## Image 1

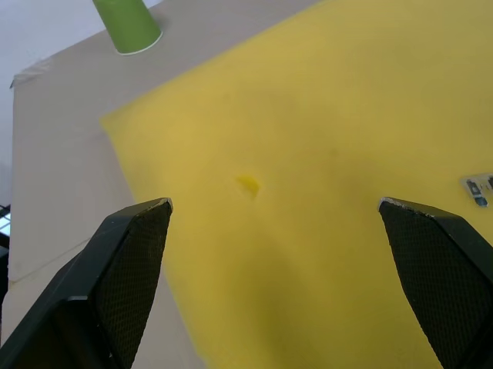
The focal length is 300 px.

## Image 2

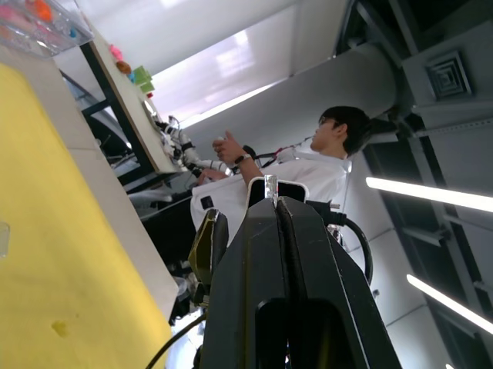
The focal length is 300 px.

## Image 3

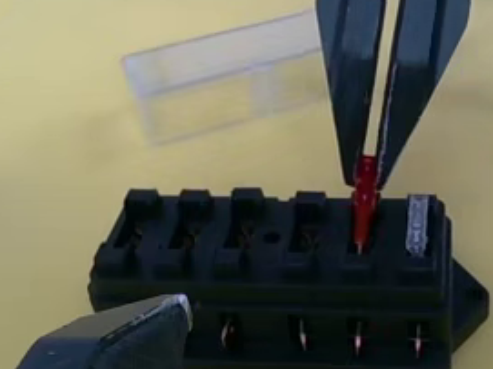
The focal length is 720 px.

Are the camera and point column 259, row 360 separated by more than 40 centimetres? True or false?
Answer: false
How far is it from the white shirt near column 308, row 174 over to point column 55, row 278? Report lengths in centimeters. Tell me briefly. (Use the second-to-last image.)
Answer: roughly 94.6 centimetres
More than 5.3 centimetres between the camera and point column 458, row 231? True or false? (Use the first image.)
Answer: true
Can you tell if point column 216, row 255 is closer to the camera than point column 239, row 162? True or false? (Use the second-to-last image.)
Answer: true
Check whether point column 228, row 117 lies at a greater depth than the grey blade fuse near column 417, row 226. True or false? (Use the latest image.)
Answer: true
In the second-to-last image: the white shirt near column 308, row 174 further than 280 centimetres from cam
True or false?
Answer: false
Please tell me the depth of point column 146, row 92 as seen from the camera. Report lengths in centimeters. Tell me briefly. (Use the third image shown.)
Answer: 29.1 centimetres.
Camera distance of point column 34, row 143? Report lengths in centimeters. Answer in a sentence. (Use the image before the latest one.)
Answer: That's 41.4 centimetres.
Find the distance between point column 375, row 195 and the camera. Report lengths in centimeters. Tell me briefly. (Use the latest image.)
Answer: Depth: 17.9 centimetres.
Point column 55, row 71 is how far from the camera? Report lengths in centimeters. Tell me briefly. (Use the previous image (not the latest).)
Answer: Looks like 66.3 centimetres.
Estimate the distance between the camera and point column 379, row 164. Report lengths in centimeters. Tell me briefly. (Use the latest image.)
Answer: Depth: 17.9 centimetres.
